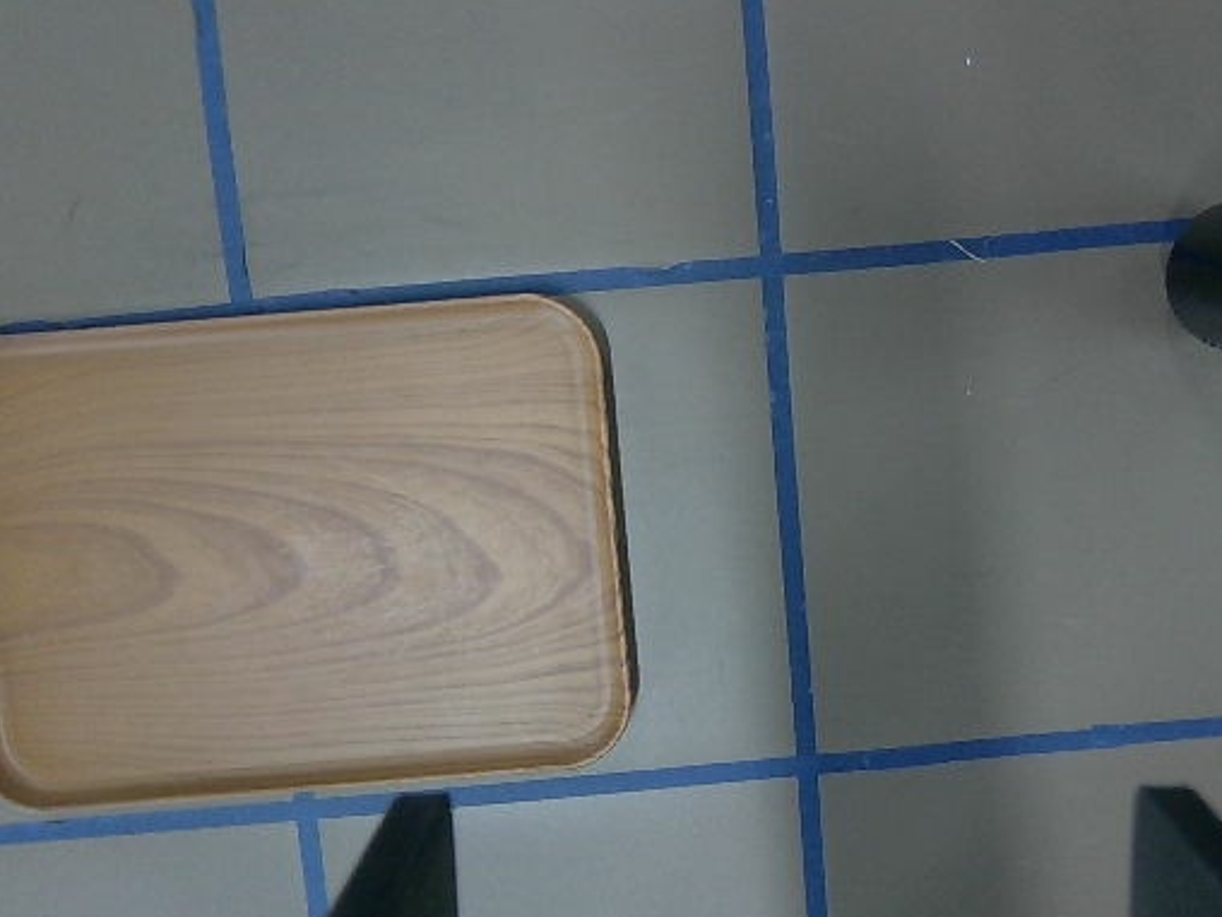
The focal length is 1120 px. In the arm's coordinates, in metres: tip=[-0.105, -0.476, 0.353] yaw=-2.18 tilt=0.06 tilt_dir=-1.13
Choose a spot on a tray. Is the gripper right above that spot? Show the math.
Tray: at (289, 552)
Going straight down, the gripper lands at: (710, 491)
Gap right in the picture ≈ -0.198 m
Gap up in the picture ≈ -0.022 m
Picture right, in the arm's axes = (cos(yaw), sin(yaw)) = (cos(-2.18), sin(-2.18)) = (-0.572, -0.820)
Picture up, in the arm's axes = (-sin(yaw), cos(yaw)) = (0.820, -0.572)
Move = gap right · picture right + gap up · picture up = -0.198 · (-0.572, -0.820) + (-0.022) · (0.820, -0.572) = (0.095, 0.175) m
Goal = tip + move = (-0.105, -0.476) + (0.095, 0.175) = (-0.010, -0.301) m
Length of the move = √(0.095² + 0.175²) = 0.199 m
Lined up (within 0.02 m)? 0.199 ≥ 0.02, so no
